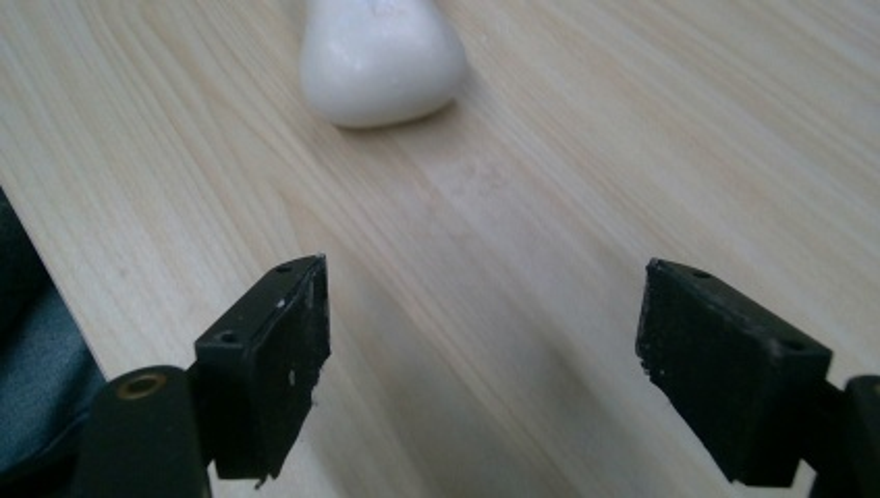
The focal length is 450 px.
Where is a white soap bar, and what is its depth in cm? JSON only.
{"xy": [382, 63], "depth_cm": 13.1}
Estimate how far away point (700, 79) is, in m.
0.16
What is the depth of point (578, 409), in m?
0.12
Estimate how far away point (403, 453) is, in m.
0.12
